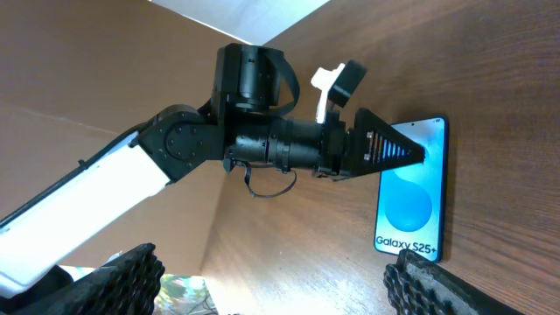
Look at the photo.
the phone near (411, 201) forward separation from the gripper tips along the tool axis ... 20 cm.
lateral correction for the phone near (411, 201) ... Right.
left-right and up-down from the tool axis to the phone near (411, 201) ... Right 15 cm / down 11 cm.
